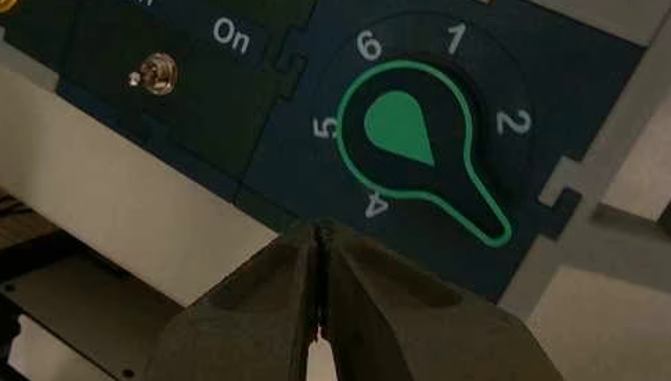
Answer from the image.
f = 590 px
The knob at pixel 401,129 appears at a camera distance of 179 millimetres.
The estimated depth of the spot at pixel 588,11 from the camera is 175 millimetres.
Of the spot at pixel 437,150 and the spot at pixel 662,173, the more distant from the viewpoint is the spot at pixel 662,173.
The real-world distance between the spot at pixel 662,173 and the knob at pixel 401,129 is approximately 95 millimetres.
The distance from the camera to the spot at pixel 133,29 is 230 millimetres.
The spot at pixel 342,35 lies at roughly 201 millimetres from the camera.
From the lens, the spot at pixel 168,140 is about 234 millimetres away.
